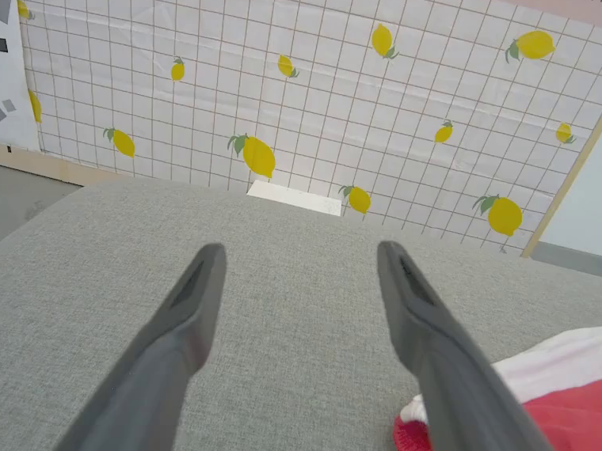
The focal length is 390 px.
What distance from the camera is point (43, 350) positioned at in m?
0.225

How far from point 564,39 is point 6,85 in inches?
49.30

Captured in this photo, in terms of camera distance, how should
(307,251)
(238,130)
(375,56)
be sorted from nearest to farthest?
(307,251) → (375,56) → (238,130)

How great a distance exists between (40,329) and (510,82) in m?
0.883

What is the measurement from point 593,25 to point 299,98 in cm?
57.7

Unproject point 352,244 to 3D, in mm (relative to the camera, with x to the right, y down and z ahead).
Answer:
(50, 18, 383)

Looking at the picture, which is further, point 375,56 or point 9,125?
point 9,125

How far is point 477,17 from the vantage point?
0.747 m

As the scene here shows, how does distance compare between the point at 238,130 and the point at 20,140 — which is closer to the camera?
the point at 238,130

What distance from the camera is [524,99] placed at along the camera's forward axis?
0.806 meters

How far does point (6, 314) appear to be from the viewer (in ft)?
0.802

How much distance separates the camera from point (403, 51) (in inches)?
31.12

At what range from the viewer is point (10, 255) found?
293 mm

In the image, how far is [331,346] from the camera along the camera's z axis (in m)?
0.262

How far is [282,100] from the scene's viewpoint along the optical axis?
2.844 ft

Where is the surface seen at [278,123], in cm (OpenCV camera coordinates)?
(-5.3, -23.6, 89.4)

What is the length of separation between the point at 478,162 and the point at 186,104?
2.221 ft

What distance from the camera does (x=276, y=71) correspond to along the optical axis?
838 mm

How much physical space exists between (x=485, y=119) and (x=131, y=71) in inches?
31.17

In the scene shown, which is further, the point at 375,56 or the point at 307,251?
the point at 375,56

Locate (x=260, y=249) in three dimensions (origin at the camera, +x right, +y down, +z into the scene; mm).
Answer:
(-37, 21, 347)

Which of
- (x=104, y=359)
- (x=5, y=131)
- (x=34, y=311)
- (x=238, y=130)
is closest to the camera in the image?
(x=104, y=359)

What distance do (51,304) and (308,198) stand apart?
731 millimetres
